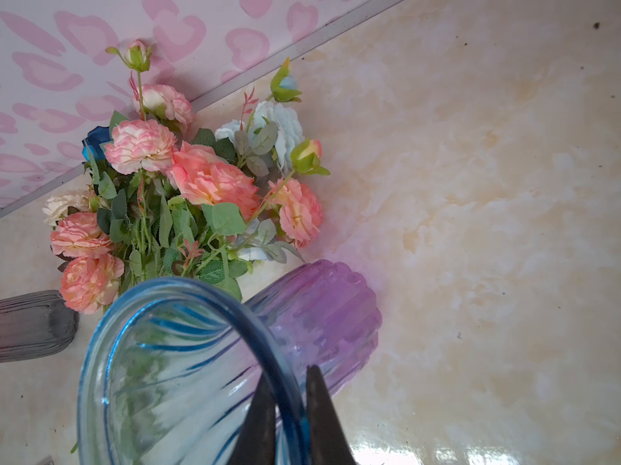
The camera is separated from pixel x=198, y=198 by 24.4 cm.
The camera is separated from pixel x=391, y=40 by 29.6 cm.
The camera is separated from pixel x=40, y=59 by 28.9 cm.
The camera is separated from pixel x=302, y=81 by 32.6 cm.
The camera is separated from pixel x=550, y=310 by 23.5 cm.
The camera is separated from pixel x=275, y=229 by 25.7 cm.
The vector from pixel x=302, y=81 to pixel x=391, y=40 has a length of 10.6 cm.
